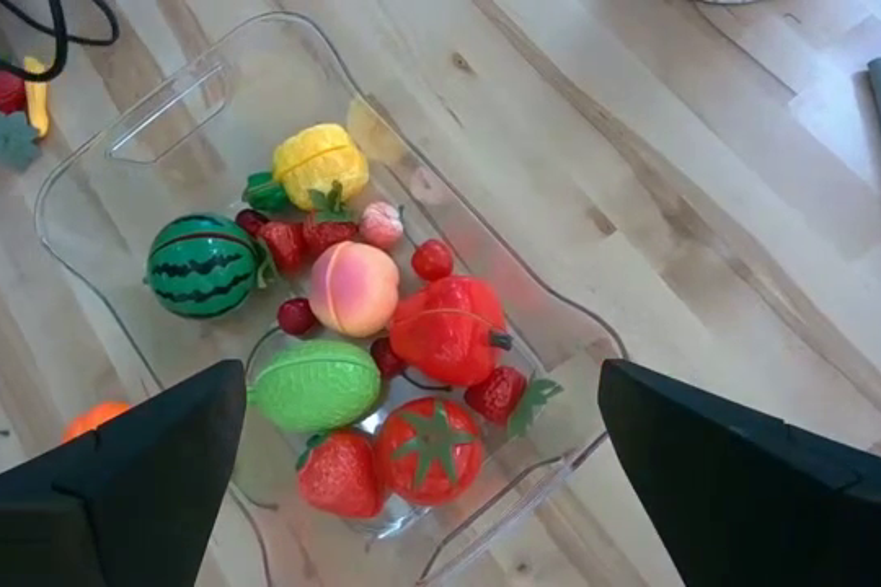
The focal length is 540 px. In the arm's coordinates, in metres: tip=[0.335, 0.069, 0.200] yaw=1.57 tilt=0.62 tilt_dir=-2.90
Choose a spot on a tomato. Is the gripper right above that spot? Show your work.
Tomato: at (433, 449)
Where the gripper would land: (463, 406)
Error right in the image ≈ -0.015 m
Error up in the image ≈ -0.020 m
Image right, in the arm's axes = (cos(yaw), sin(yaw)) = (cos(1.57), sin(1.57)) = (0.001, 1.000)
Image up, in the arm's axes = (-sin(yaw), cos(yaw)) = (-1.000, 0.001)
Move = error right × image right + error up × image up = -0.015 × (0.001, 1.000) + (-0.020) × (-1.000, 0.001) = (0.020, -0.015) m
Goal = tip + move = (0.335, 0.069) + (0.020, -0.015) = (0.355, 0.054) m
Length of the move = √(0.020² + (-0.015)²) = 0.025 m
Lined up (within 0.02 m)? 0.025 ≥ 0.02, so no
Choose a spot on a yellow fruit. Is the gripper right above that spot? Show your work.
Yellow fruit: at (322, 162)
Where the gripper would land: (463, 406)
Error right in the image ≈ -0.076 m
Error up in the image ≈ 0.138 m
Image right, in the arm's axes = (cos(yaw), sin(yaw)) = (cos(1.57), sin(1.57)) = (0.001, 1.000)
Image up, in the arm's axes = (-sin(yaw), cos(yaw)) = (-1.000, 0.001)
Move = error right × image right + error up × image up = -0.076 × (0.001, 1.000) + 0.138 × (-1.000, 0.001) = (-0.138, -0.076) m
Goal = tip + move = (0.335, 0.069) + (-0.138, -0.076) = (0.197, -0.007) m
Length of the move = √((-0.138)² + (-0.076)²) = 0.158 m
Lined up (within 0.02 m)? 0.158 ≥ 0.02, so no
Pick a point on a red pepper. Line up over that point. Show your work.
Red pepper: at (447, 328)
Where the gripper would land: (463, 406)
Error right in the image ≈ -0.006 m
Error up in the image ≈ 0.039 m
Image right, in the arm's axes = (cos(yaw), sin(yaw)) = (cos(1.57), sin(1.57)) = (0.001, 1.000)
Image up, in the arm's axes = (-sin(yaw), cos(yaw)) = (-1.000, 0.001)
Move = error right × image right + error up × image up = -0.006 × (0.001, 1.000) + 0.039 × (-1.000, 0.001) = (-0.039, -0.006) m
Goal = tip + move = (0.335, 0.069) + (-0.039, -0.006) = (0.296, 0.063) m
Length of the move = √((-0.039)² + (-0.006)²) = 0.039 m
Lined up before moving (within 0.02 m)? 0.039 ≥ 0.02, so no
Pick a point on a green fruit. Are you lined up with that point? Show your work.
Green fruit: at (317, 385)
Where the gripper would land: (463, 406)
Error right in the image ≈ -0.075 m
Error up in the image ≈ 0.011 m
Image right, in the arm's axes = (cos(yaw), sin(yaw)) = (cos(1.57), sin(1.57)) = (0.001, 1.000)
Image up, in the arm's axes = (-sin(yaw), cos(yaw)) = (-1.000, 0.001)
Move = error right × image right + error up × image up = -0.075 × (0.001, 1.000) + 0.011 × (-1.000, 0.001) = (-0.011, -0.075) m
Goal = tip + move = (0.335, 0.069) + (-0.011, -0.075) = (0.324, -0.006) m
Length of the move = √((-0.011)² + (-0.075)²) = 0.076 m
Lined up (within 0.02 m)? 0.076 ≥ 0.02, so no
